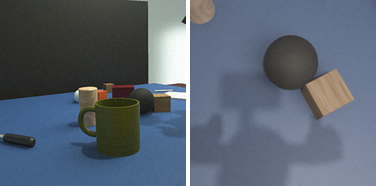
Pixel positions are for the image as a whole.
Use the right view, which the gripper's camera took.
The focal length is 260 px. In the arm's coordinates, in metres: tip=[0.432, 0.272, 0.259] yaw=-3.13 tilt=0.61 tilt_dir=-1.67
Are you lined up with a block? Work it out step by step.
Block: at (326, 94)
Where the gripper would land if lowered straight down: (276, 156)
Error right in the image ≈ 0.057 m
Error up in the image ≈ 0.072 m
Image right, in the arm's axes = (cos(yaw), sin(yaw)) = (cos(-3.13), sin(-3.13)) = (-1.000, -0.012)
Image up, in the arm's axes = (-sin(yaw), cos(yaw)) = (0.012, -1.000)
Move = error right · image right + error up · image up = 0.057 · (-1.000, -0.012) + 0.072 · (0.012, -1.000) = (-0.056, -0.073) m
Target = tip + move = (0.432, 0.272) + (-0.056, -0.073) = (0.376, 0.199) m
Distance to move = √((-0.056)² + (-0.073)²) = 0.092 m
Lined up (within 0.02 m)? 0.092 ≥ 0.02, so no
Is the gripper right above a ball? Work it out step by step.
Ball: at (290, 62)
Where the gripper would land if lowered straight down: (276, 156)
Error right in the image ≈ 0.012 m
Error up in the image ≈ 0.102 m
Image right, in the arm's axes = (cos(yaw), sin(yaw)) = (cos(-3.13), sin(-3.13)) = (-1.000, -0.012)
Image up, in the arm's axes = (-sin(yaw), cos(yaw)) = (0.012, -1.000)
Move = error right · image right + error up · image up = 0.012 · (-1.000, -0.012) + 0.102 · (0.012, -1.000) = (-0.011, -0.102) m
Target = tip + move = (0.432, 0.272) + (-0.011, -0.102) = (0.421, 0.170) m
Distance to move = √((-0.011)² + (-0.102)²) = 0.103 m
Lined up (within 0.02 m)? 0.103 ≥ 0.02, so no
